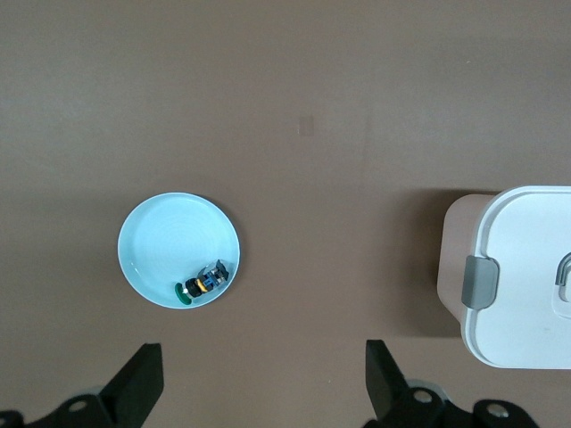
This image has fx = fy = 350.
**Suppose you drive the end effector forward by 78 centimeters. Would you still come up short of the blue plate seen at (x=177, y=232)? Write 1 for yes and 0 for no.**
0

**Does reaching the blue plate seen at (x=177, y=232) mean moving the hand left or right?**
Left

